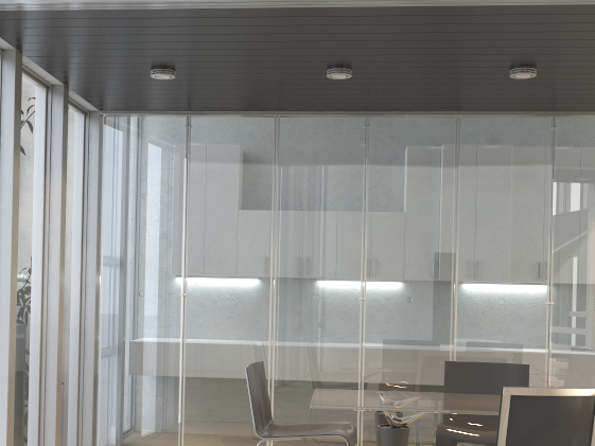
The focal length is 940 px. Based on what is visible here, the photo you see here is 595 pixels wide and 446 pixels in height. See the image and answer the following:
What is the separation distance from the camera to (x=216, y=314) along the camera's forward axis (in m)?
7.00

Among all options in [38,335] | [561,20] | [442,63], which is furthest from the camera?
[38,335]

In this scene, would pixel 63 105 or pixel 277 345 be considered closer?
pixel 63 105

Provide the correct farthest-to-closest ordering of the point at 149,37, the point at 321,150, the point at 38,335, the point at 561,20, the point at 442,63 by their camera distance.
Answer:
the point at 321,150, the point at 38,335, the point at 442,63, the point at 149,37, the point at 561,20

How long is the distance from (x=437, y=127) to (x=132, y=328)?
272 centimetres

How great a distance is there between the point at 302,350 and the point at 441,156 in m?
1.75

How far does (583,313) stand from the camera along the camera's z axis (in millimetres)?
6861

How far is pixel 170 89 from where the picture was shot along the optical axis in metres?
6.31

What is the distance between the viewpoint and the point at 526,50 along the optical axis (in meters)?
5.23

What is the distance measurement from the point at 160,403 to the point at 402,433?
2.41 m

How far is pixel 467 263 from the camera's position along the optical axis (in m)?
6.96

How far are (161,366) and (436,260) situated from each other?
219 centimetres

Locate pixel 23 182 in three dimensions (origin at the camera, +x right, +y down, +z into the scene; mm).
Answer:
(-1701, -252, 5789)

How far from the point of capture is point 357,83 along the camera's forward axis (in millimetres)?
6066

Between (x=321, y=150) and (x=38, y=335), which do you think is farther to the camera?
(x=321, y=150)

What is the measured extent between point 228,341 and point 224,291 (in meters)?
0.37

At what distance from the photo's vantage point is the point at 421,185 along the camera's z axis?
700 cm

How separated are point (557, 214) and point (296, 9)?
318 centimetres

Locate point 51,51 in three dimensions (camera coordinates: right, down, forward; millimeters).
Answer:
(-1396, -972, 5338)

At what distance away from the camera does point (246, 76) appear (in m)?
5.92

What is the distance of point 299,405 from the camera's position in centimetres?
693

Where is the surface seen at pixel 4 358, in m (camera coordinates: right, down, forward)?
(-1.66, 0.77, 5.20)

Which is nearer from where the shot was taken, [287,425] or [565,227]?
[287,425]
